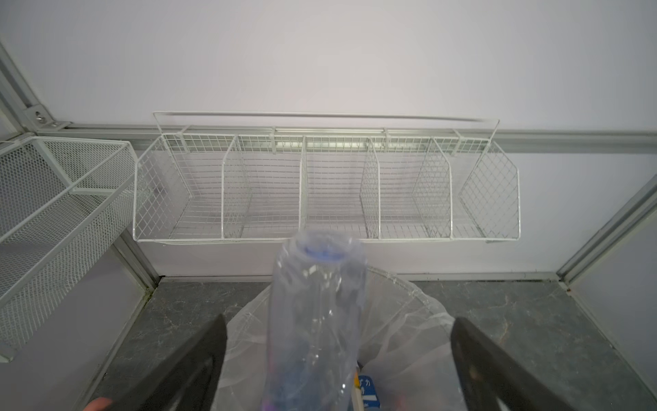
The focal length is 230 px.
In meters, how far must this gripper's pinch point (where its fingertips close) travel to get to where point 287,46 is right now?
0.36

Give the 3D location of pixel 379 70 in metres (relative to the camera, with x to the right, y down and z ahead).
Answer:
(0.075, -0.190, 0.356)

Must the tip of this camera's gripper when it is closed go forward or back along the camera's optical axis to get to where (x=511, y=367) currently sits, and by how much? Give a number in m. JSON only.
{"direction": "back", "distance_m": 0.028}

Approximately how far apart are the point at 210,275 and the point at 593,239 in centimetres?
100.3

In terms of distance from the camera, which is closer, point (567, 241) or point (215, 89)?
point (215, 89)

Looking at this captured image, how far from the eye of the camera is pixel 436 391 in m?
0.26

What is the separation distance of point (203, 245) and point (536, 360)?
0.80 metres

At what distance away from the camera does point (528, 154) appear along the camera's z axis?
0.46 m

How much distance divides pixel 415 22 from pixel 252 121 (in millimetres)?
283

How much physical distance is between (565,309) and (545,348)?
5.77 inches

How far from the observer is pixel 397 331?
0.33m

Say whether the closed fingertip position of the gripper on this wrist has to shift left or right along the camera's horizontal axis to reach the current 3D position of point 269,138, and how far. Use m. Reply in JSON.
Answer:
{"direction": "left", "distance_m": 0.109}

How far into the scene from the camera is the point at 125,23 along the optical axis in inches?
12.37

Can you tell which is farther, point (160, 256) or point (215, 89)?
point (160, 256)

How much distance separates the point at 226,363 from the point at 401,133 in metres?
0.39

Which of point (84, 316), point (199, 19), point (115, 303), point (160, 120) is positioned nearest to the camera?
point (199, 19)

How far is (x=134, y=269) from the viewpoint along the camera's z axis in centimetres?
57.1

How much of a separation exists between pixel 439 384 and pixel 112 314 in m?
0.68

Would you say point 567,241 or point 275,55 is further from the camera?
point 567,241

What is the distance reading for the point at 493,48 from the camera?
0.34 metres

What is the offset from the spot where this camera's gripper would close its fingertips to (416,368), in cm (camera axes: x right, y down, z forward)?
(11.0, 15.0, 20.2)

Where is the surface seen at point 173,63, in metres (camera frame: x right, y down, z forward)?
(-0.235, -0.194, 0.343)

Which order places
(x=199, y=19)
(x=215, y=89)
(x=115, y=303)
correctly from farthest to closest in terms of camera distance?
(x=115, y=303), (x=215, y=89), (x=199, y=19)

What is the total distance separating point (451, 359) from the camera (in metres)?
0.24

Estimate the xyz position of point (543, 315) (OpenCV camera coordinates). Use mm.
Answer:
(536, 267, 581)

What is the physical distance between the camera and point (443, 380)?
0.25 meters

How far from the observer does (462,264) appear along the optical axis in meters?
0.65
